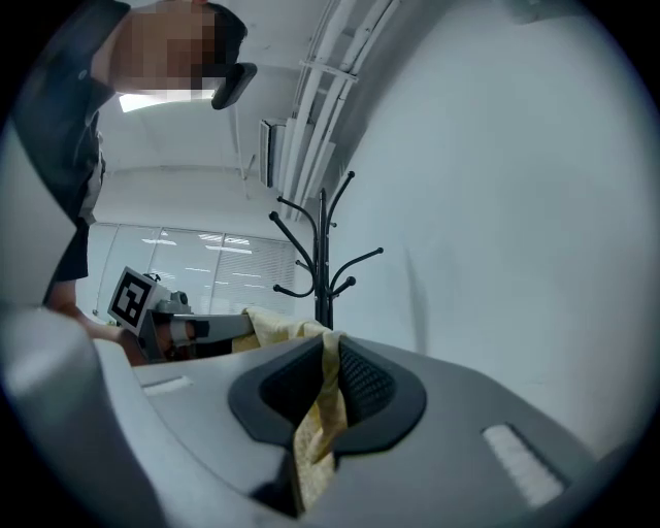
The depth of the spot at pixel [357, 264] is 1.05 metres.
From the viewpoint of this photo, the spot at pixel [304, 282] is 2.09 metres away.
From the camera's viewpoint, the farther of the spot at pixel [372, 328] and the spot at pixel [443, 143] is the spot at pixel [372, 328].
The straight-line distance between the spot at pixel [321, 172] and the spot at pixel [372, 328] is 1.67 metres.
